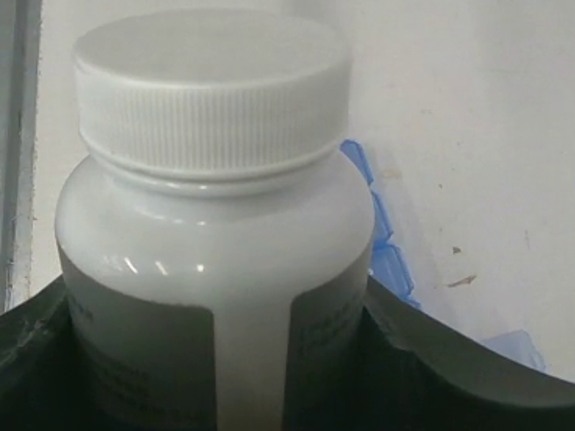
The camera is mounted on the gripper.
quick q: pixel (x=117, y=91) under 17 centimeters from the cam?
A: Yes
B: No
A
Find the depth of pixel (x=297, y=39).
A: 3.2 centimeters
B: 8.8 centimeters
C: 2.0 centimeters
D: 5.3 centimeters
B
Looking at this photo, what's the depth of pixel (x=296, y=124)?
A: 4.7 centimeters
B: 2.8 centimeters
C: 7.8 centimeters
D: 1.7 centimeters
C
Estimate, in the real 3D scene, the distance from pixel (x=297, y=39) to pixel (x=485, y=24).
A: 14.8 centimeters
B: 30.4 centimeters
B
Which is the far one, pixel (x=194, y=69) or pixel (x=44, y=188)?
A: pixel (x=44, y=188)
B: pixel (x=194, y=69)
A
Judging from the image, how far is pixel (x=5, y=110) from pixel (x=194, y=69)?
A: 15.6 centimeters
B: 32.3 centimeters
B
